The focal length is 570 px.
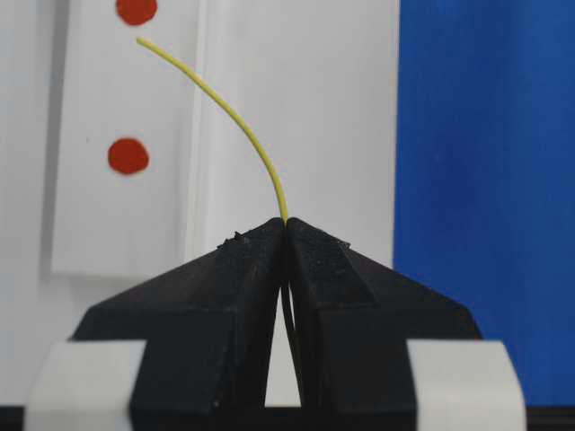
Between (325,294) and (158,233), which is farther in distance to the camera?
(158,233)

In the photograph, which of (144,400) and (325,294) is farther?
(325,294)

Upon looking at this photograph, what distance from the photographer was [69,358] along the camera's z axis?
0.218 feet

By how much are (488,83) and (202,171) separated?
5.16 inches

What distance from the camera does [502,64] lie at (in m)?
0.251

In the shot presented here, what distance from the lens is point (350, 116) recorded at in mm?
248

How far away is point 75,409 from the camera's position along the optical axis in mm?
61

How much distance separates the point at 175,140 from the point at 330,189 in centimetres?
6.9

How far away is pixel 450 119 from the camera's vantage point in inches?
9.89

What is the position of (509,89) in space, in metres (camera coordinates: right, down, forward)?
(0.102, -0.054, 0.251)

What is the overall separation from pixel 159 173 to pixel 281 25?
8.4 cm

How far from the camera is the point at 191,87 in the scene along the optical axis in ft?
0.751

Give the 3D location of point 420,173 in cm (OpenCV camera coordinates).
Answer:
(6.3, -1.7, 25.1)

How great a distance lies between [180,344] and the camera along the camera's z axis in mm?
68

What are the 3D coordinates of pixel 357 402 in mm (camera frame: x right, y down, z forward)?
(9, 21, 61)

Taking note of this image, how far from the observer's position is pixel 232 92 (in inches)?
9.76

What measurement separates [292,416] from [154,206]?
0.548 ft

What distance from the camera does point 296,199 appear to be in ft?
0.810

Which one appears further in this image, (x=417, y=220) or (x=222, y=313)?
(x=417, y=220)

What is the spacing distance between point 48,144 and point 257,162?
9.1 cm

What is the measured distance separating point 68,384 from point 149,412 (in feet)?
0.034

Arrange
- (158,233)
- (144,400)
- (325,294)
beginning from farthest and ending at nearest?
1. (158,233)
2. (325,294)
3. (144,400)

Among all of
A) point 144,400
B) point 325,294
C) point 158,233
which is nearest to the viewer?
point 144,400
